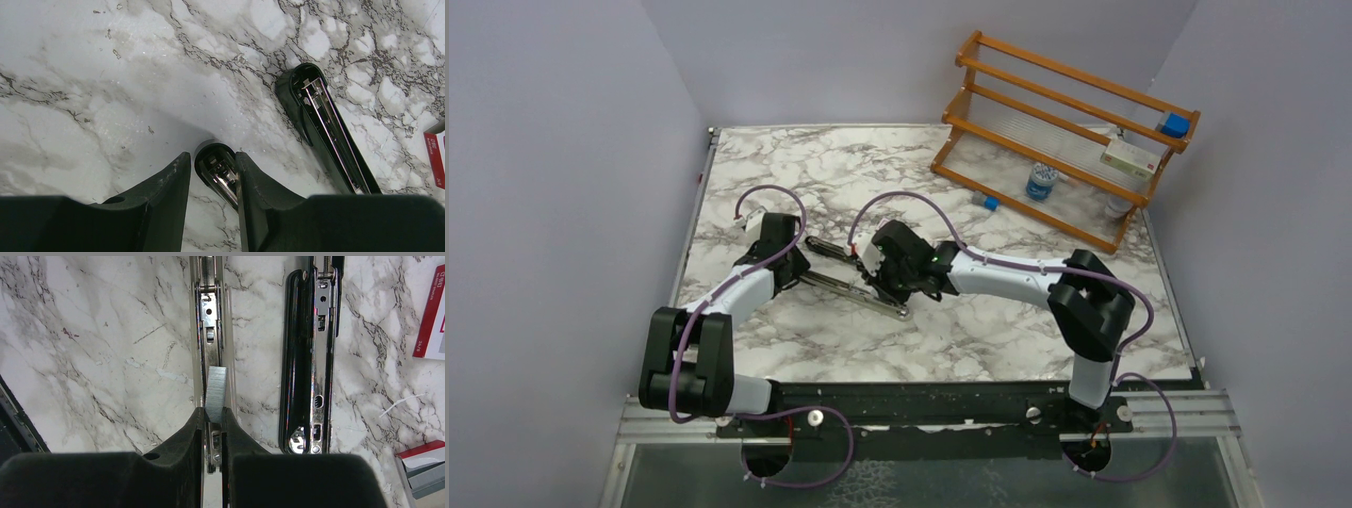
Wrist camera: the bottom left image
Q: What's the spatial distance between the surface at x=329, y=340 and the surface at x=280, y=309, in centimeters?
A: 4.6 cm
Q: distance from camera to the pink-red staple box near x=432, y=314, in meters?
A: I'd say 0.170 m.
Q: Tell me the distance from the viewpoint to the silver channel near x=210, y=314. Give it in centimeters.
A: Maybe 15.6 cm.
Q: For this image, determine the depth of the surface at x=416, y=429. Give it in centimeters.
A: It's roughly 19.7 cm from the lens.
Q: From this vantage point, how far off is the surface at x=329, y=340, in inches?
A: Depth: 6.2 in.
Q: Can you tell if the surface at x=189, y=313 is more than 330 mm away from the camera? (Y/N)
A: N
